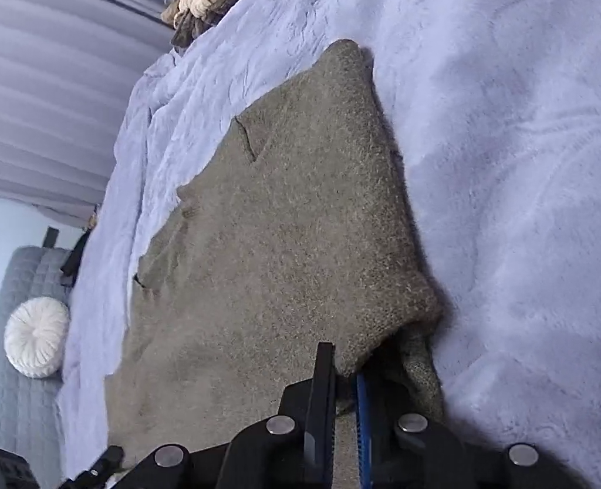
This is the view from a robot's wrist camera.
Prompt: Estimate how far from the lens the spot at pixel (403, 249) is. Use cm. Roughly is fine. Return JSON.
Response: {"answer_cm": 10}

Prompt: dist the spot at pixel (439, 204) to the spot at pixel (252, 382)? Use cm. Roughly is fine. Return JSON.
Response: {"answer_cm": 11}

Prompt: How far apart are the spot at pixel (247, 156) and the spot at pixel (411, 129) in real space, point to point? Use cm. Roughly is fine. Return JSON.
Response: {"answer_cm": 13}

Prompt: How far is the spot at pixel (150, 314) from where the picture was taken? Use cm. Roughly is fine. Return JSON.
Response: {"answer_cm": 33}

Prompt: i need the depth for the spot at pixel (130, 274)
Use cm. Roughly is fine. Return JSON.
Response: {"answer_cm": 47}

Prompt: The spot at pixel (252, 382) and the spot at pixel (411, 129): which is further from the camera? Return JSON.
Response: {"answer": "spot at pixel (252, 382)"}

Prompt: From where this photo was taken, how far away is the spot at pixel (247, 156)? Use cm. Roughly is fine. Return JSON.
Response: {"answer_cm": 22}

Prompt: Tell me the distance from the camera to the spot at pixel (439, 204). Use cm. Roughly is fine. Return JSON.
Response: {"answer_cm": 10}

